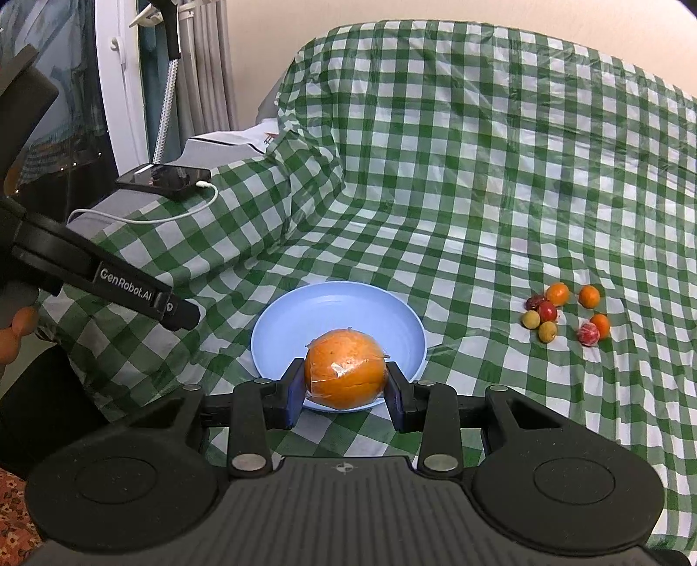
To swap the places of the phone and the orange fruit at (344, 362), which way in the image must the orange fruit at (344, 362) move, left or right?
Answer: left
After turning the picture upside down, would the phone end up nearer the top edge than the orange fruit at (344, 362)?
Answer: no
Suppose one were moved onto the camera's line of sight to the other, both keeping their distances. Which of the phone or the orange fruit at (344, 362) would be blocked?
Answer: the phone
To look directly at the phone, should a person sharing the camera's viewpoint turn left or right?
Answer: left
